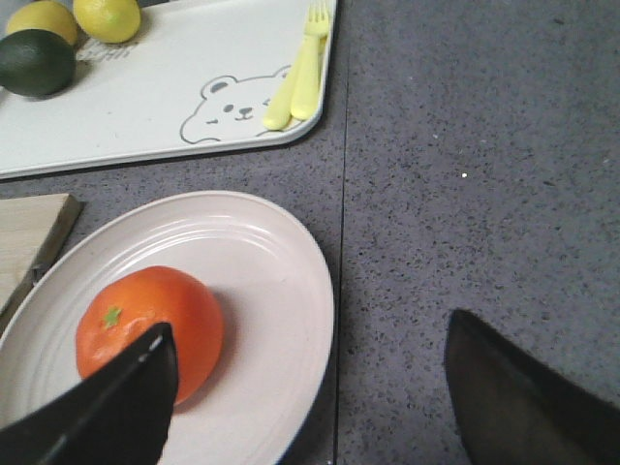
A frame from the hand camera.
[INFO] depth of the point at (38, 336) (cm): 28.8
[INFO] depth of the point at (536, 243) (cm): 26.0
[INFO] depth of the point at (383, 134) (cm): 34.7
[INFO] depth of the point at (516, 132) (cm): 31.5
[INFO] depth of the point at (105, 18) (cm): 50.3
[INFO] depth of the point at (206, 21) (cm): 52.8
